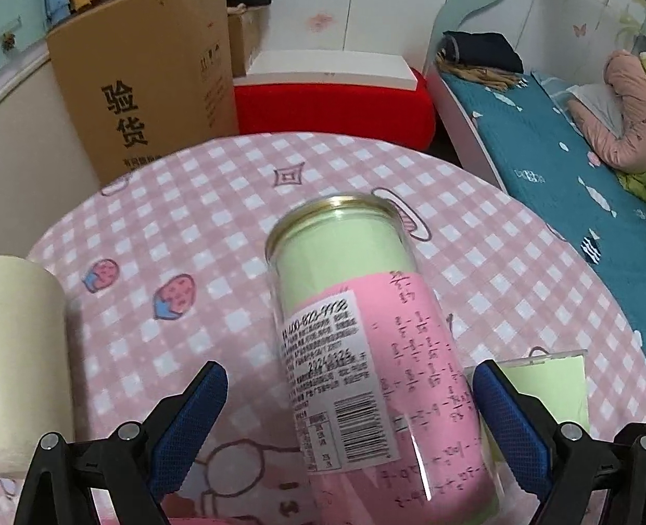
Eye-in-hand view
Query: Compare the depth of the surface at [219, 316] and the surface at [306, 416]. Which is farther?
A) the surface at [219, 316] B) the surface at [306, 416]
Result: A)
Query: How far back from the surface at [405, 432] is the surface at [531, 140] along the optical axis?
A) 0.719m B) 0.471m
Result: A)
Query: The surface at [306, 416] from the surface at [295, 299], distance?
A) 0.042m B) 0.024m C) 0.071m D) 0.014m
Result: A)
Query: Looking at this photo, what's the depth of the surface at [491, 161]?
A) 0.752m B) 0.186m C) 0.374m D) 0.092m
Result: A)
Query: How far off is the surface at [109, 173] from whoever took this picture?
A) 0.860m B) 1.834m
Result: A)
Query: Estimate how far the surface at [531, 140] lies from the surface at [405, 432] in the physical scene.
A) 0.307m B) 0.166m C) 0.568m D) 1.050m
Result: D)
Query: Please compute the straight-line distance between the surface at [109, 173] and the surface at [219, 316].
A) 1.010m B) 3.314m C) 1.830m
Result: A)
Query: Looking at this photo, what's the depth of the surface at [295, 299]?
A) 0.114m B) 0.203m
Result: A)
